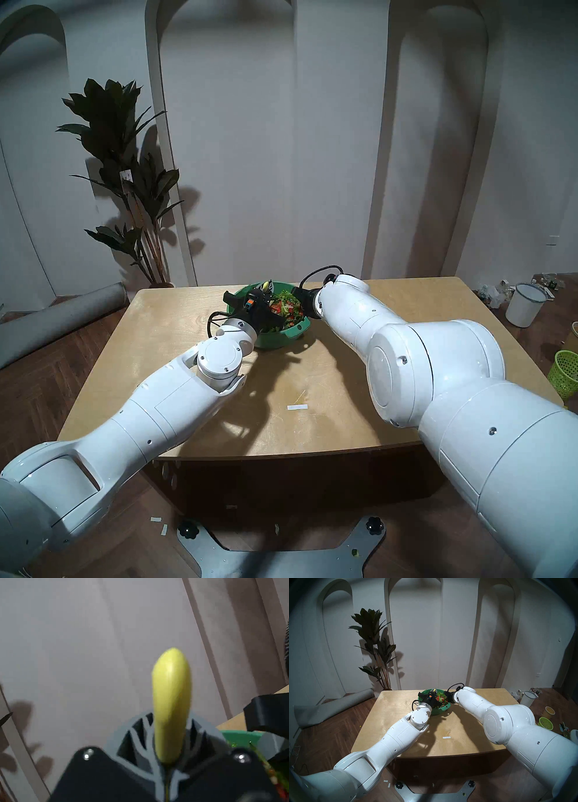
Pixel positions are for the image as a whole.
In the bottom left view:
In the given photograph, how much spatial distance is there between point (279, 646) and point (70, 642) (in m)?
1.691

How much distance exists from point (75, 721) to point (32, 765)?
0.378 m

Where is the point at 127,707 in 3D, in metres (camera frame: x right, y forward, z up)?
(-0.115, 1.542, -0.124)

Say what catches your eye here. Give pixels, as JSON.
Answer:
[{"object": "yellow-green utensil", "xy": [171, 704]}]

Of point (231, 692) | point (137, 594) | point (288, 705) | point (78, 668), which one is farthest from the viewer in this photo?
point (231, 692)

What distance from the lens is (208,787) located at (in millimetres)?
68

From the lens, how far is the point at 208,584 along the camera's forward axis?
1.569 meters

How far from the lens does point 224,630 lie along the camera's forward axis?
1.653 m

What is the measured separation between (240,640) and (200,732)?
1.824 metres

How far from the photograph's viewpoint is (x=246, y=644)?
1.718 meters

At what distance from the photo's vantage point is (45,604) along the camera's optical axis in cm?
132.9

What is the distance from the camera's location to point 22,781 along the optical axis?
1.275m

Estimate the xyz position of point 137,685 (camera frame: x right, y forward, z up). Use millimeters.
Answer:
(-53, 1460, 21)

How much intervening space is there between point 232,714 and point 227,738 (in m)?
1.644

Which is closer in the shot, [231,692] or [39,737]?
[39,737]

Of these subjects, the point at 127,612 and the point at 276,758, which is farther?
the point at 127,612

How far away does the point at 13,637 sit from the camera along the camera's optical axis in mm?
1320

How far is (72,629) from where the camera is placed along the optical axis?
1388 mm
